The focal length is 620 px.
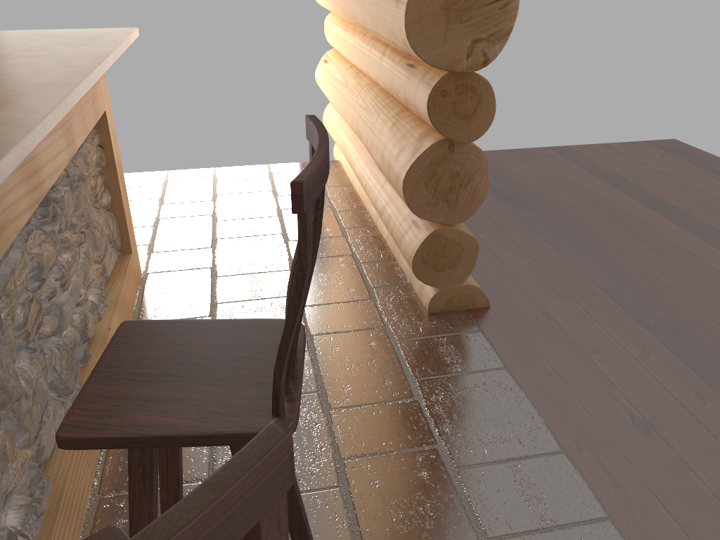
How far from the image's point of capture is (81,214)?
2.52 meters

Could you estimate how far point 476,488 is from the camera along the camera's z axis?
2.10 meters

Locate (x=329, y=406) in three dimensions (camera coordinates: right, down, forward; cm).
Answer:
(-12, 54, 247)

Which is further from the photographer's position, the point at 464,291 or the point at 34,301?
the point at 464,291

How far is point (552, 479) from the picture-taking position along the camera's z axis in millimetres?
2129

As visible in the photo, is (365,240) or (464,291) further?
(365,240)

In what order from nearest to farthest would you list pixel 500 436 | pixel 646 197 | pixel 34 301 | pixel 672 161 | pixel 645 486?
pixel 34 301
pixel 645 486
pixel 500 436
pixel 646 197
pixel 672 161

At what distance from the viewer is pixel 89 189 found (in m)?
2.68

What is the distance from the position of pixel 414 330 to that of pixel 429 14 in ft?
4.57

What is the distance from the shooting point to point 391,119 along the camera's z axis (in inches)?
126

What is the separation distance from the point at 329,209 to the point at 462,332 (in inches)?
67.8

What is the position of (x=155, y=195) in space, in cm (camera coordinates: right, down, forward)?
(-151, -56, 462)

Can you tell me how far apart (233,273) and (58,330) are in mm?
1445

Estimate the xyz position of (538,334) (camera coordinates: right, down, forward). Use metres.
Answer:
(0.84, 0.30, 2.93)

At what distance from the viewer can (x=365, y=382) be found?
103 inches

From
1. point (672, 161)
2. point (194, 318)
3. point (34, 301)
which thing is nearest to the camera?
point (34, 301)

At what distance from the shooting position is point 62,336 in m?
2.23

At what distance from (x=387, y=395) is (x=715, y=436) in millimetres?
1231

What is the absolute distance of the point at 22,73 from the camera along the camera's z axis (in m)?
2.02

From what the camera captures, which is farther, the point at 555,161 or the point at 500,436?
the point at 555,161

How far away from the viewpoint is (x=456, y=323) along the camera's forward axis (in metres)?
3.02

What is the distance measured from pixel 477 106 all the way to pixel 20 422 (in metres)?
2.02

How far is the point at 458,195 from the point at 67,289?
5.47 feet
